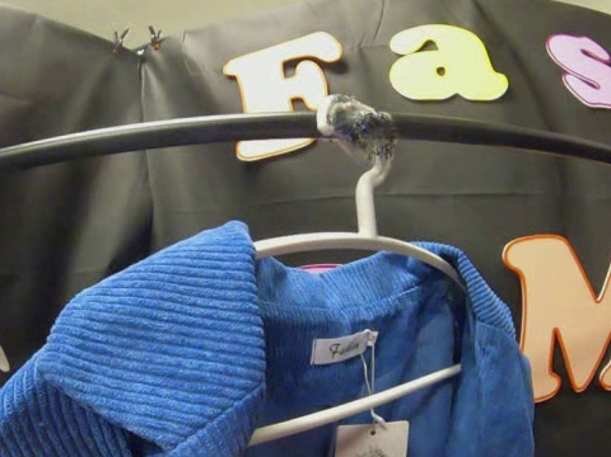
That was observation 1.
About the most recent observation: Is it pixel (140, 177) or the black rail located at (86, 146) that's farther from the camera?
Seen from the camera, of pixel (140, 177) and the black rail located at (86, 146) the further one is pixel (140, 177).
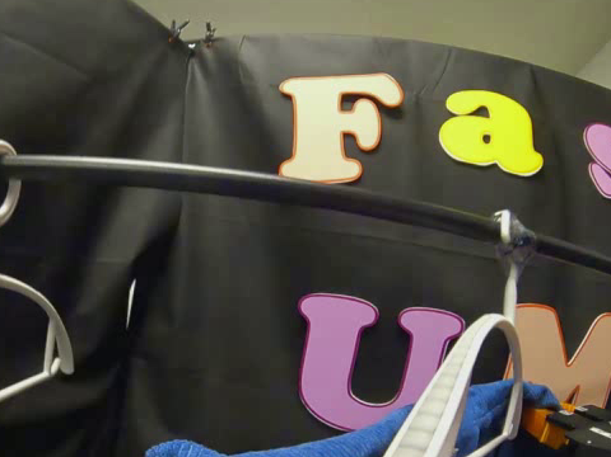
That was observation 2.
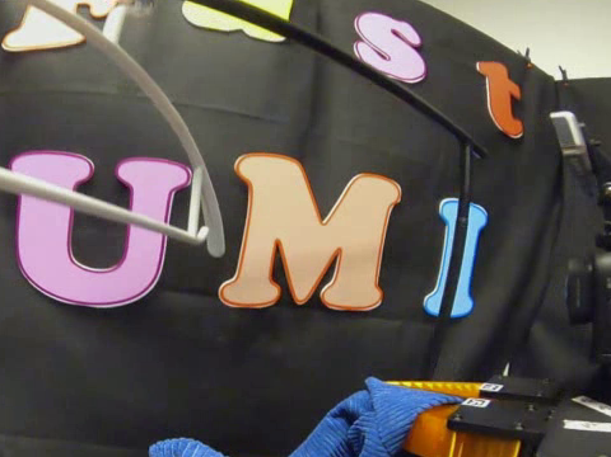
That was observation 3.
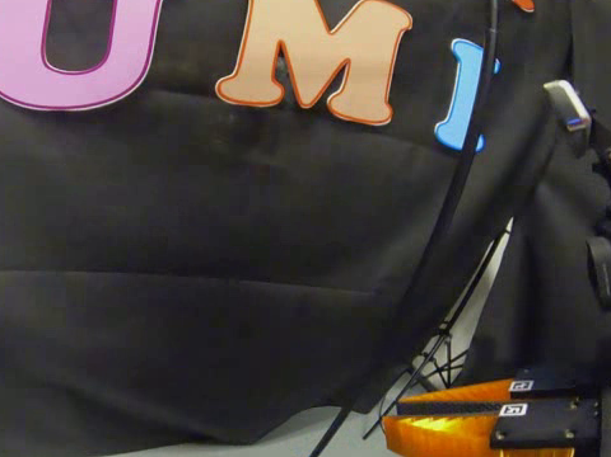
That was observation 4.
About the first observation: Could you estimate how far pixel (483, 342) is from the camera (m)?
Pixel (483, 342) sits 0.20 meters from the camera.
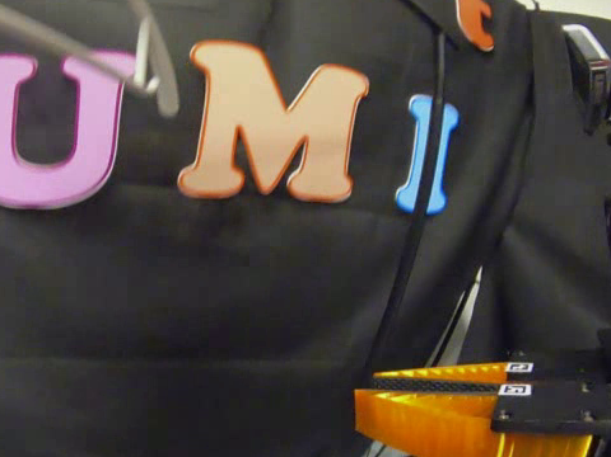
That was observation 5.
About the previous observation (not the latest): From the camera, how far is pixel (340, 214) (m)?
Pixel (340, 214) sits 0.65 meters from the camera.
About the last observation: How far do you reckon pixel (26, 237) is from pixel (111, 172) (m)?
Pixel (111, 172) lies at a distance from pixel (26, 237) of about 0.15 meters.
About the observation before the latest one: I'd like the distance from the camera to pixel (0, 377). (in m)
Pixel (0, 377) lies at roughly 0.47 meters from the camera.
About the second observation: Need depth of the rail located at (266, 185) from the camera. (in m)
The camera is separated from the rail located at (266, 185) by 0.22 meters.
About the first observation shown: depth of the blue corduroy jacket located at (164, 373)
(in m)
The blue corduroy jacket located at (164, 373) sits 0.10 meters from the camera.
